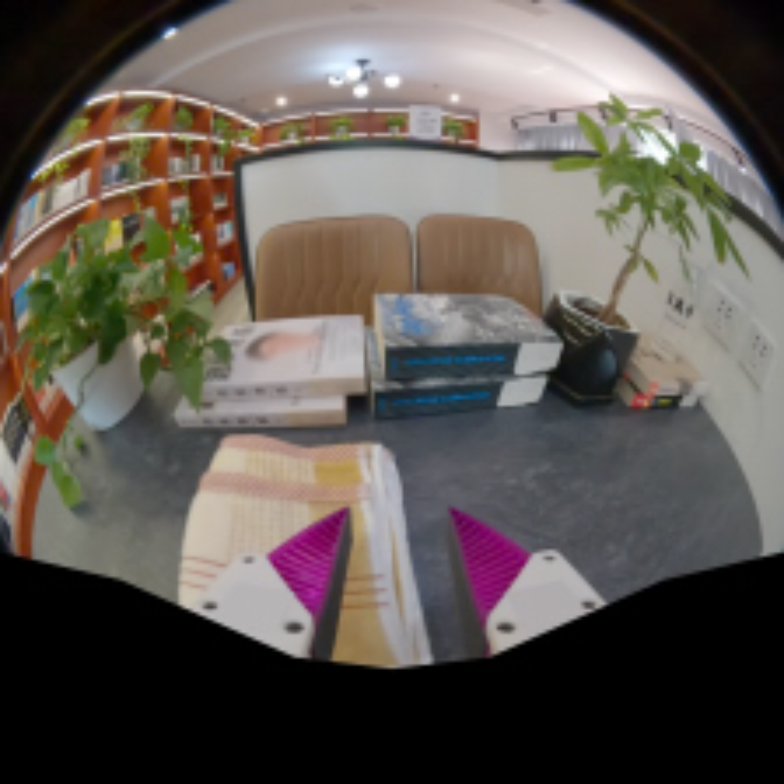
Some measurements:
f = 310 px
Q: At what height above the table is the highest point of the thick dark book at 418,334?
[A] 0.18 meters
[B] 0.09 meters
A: B
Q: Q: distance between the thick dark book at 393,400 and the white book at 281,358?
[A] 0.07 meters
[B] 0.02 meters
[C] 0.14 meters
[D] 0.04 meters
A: C
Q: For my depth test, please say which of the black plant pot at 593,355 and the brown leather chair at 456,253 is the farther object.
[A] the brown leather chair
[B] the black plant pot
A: A
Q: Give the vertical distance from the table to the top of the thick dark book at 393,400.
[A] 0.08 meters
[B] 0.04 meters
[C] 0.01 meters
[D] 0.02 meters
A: B
